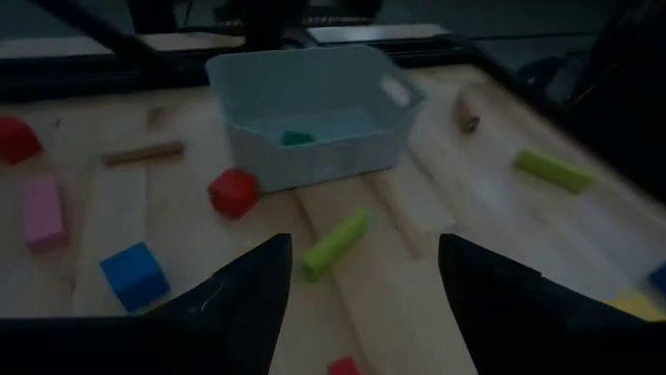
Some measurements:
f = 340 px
Q: Is the red cube at (234, 186) in the direction the gripper goes when it moves left in the camera image?
A: yes
Q: If the blue block at (132, 271) is tapped gently on its left side as the camera sees it, so it shifts a bit, are the yellow-green bar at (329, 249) and the blue block at (132, 271) closer together or further apart afterwards?
A: closer together
Q: Tap the blue block at (132, 271) on its right side, camera view. Does the blue block at (132, 271) end up closer or farther, relative to the yellow-green bar?
A: farther
Q: Reading the picture as a north-up map, is the red cube at (234, 186) further south than the yellow-green bar?
A: no
